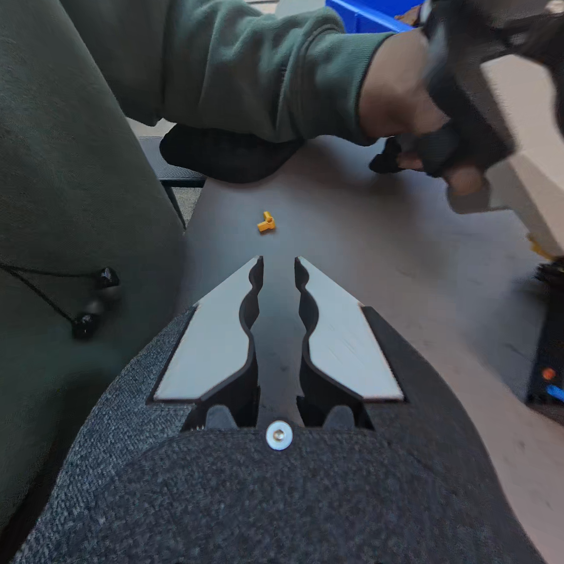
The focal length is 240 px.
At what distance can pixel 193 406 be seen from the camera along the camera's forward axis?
6.1cm

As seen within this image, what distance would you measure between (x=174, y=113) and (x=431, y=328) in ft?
1.05

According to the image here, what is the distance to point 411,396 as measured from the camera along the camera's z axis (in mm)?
63

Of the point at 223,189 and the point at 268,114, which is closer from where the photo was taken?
the point at 268,114

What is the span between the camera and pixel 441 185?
0.727 ft

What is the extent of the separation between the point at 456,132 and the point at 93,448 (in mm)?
183

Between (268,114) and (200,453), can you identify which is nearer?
(200,453)

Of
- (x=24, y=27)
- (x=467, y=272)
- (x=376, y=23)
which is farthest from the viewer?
(x=376, y=23)

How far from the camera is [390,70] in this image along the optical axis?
14.6 centimetres

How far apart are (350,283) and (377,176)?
121mm

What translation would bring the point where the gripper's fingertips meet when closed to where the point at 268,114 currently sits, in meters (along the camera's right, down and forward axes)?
(-0.013, -0.141, 0.067)

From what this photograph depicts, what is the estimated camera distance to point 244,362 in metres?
0.07

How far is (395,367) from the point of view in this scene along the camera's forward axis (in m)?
0.07

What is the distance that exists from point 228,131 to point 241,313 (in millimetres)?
239

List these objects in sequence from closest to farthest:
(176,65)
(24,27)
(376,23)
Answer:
(24,27)
(176,65)
(376,23)

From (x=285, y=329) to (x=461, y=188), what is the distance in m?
0.14

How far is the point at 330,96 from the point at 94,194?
0.586ft

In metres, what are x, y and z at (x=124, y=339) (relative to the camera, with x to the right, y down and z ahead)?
(-0.099, 0.036, 0.149)

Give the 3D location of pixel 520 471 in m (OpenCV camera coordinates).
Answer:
(0.134, 0.106, 0.133)

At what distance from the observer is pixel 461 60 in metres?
0.10

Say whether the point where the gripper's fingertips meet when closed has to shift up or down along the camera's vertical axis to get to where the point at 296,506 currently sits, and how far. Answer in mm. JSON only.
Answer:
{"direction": "down", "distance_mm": 54}

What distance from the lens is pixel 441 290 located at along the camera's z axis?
0.590 ft

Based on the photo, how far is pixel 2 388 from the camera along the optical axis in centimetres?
10.3

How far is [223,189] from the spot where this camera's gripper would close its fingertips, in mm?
137

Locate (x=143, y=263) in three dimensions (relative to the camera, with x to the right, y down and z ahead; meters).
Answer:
(-0.098, -0.013, 0.168)

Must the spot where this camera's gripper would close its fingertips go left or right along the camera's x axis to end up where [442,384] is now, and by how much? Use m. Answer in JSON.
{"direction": "right", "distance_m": 0.045}
